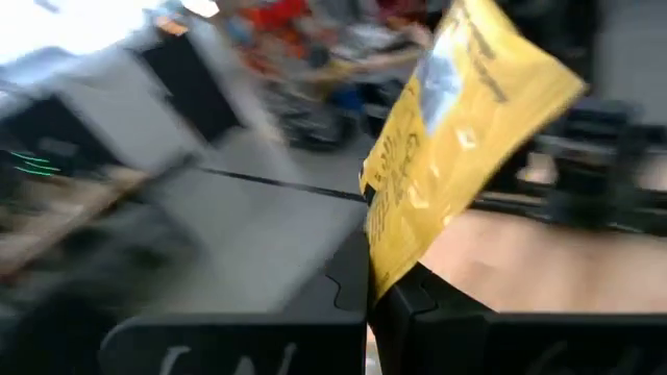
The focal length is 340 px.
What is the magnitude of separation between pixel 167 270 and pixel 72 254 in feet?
2.751

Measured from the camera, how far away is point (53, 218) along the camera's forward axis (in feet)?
7.510

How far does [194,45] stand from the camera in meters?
4.197

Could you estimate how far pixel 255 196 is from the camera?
3226 millimetres

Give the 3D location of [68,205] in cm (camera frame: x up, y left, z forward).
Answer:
(-11.0, 193.3, 240.7)

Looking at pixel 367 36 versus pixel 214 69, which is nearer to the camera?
pixel 367 36

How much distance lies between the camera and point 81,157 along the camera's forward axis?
123.35 inches

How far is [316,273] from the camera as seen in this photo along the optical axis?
1.989 m

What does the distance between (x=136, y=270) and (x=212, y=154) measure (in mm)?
2521

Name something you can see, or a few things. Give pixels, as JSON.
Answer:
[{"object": "yellow tea sachet", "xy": [458, 146]}]

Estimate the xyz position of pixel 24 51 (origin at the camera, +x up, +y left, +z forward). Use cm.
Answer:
(141.2, 316.9, 340.1)

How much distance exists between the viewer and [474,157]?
0.208 ft

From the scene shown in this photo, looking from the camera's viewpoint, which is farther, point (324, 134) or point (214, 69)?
point (214, 69)

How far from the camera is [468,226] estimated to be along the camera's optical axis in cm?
61.8

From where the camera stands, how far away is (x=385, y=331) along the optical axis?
0.079 metres

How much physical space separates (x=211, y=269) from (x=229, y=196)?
112.4 cm

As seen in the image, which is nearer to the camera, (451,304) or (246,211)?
(451,304)

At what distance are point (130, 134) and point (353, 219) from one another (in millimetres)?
3331
